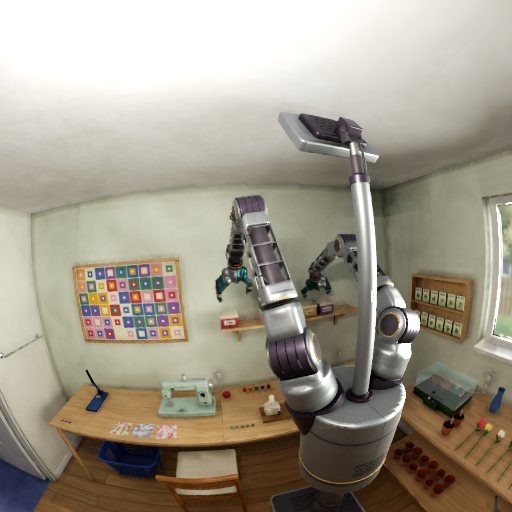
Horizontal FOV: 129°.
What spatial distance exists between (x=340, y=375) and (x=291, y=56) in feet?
3.301

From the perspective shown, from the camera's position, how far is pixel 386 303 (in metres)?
0.679

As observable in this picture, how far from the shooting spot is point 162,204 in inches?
62.38

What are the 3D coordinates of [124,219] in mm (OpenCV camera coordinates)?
(-1015, -282, 1534)

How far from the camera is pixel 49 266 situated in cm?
140.5

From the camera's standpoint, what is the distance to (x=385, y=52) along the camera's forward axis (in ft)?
1.133

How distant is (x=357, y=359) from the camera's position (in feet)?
1.817

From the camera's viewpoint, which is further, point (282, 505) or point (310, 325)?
point (310, 325)

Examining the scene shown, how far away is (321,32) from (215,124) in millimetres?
538

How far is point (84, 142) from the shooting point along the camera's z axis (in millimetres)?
659

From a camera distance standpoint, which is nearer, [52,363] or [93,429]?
[93,429]

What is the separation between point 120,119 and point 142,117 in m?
0.082

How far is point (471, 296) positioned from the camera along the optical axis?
100.2 cm

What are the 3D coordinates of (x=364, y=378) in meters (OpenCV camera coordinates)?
(0.314, 0.354, 0.538)

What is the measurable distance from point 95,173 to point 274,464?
258.4 cm

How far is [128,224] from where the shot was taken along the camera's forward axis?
1.541 m

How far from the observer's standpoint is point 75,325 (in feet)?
4.800

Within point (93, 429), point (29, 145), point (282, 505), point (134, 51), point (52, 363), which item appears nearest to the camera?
point (134, 51)

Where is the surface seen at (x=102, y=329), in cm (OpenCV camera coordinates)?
(-126.6, 60.6, 150.5)

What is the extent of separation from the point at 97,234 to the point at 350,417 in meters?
1.930

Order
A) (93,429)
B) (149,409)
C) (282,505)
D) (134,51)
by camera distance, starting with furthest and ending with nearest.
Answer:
(149,409), (93,429), (282,505), (134,51)

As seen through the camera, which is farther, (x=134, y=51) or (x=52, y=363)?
(x=52, y=363)

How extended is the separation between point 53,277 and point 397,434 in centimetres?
353.7
